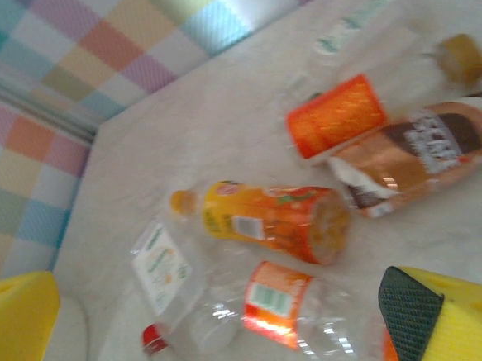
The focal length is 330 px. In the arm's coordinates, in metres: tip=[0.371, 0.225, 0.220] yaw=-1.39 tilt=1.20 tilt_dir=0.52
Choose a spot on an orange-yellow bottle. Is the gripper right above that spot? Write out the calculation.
Orange-yellow bottle: at (275, 216)
Spot straight below the gripper: (417, 345)
Gap right in the image ~ -0.059 m
Gap up in the image ~ 0.093 m
Image right, in the arm's axes = (cos(yaw), sin(yaw)) = (cos(-1.39), sin(-1.39)) = (0.180, -0.984)
Image up, in the arm's axes = (-sin(yaw), cos(yaw)) = (0.984, 0.180)
Move = gap right * image right + gap up * image up = -0.059 * (0.180, -0.984) + 0.093 * (0.984, 0.180) = (0.081, 0.075) m
Goal = tip + move = (0.371, 0.225) + (0.081, 0.075) = (0.452, 0.300) m
Distance to move = sqrt(0.081**2 + 0.075**2) = 0.110 m
Lined up (within 0.02 m)? 0.110 >= 0.02, so no
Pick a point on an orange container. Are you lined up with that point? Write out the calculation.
Orange container: at (337, 115)
Spot straight below the gripper: (417, 345)
Gap right in the image ~ 0.010 m (measured parallel to the ground, though from here the point appears left of the landing spot)
Gap up in the image ~ 0.164 m
Image right, in the arm's axes = (cos(yaw), sin(yaw)) = (cos(-1.39), sin(-1.39)) = (0.180, -0.984)
Image up, in the arm's axes = (-sin(yaw), cos(yaw)) = (0.984, 0.180)
Move = gap right * image right + gap up * image up = 0.010 * (0.180, -0.984) + 0.164 * (0.984, 0.180) = (0.163, 0.020) m
Goal = tip + move = (0.371, 0.225) + (0.163, 0.020) = (0.534, 0.245) m
Distance to move = sqrt(0.163**2 + 0.020**2) = 0.164 m
Lined up (within 0.02 m)? 0.164 >= 0.02, so no
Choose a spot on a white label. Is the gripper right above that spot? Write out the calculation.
White label: at (161, 266)
Spot straight below the gripper: (417, 345)
Gap right in the image ~ -0.213 m
Gap up in the image ~ 0.088 m
Image right, in the arm's axes = (cos(yaw), sin(yaw)) = (cos(-1.39), sin(-1.39)) = (0.180, -0.984)
Image up, in the arm's axes = (-sin(yaw), cos(yaw)) = (0.984, 0.180)
Move = gap right * image right + gap up * image up = -0.213 * (0.180, -0.984) + 0.088 * (0.984, 0.180) = (0.048, 0.225) m
Goal = tip + move = (0.371, 0.225) + (0.048, 0.225) = (0.419, 0.450) m
Distance to move = sqrt(0.048**2 + 0.225**2) = 0.230 m
Lined up (within 0.02 m)? 0.230 >= 0.02, so no
